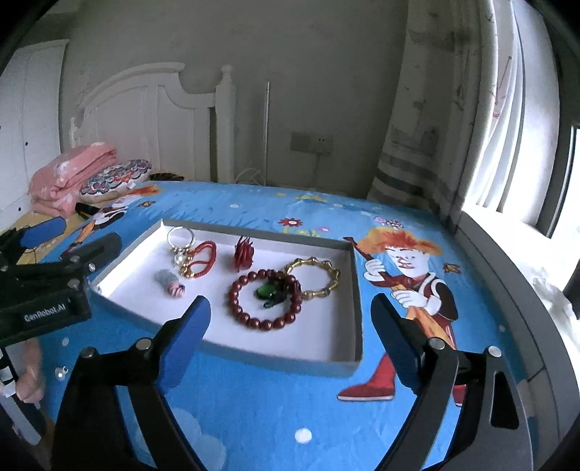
How much distance separates the camera from pixel 136,207 in centimeters? Round it. Number only. Answer: 42
How much distance separates the camera from pixel 129,216 in centimeters? Round it. Number only. Answer: 39
How much distance separates the camera from pixel 371,247 in centimeters? Round it. Number only. Answer: 34
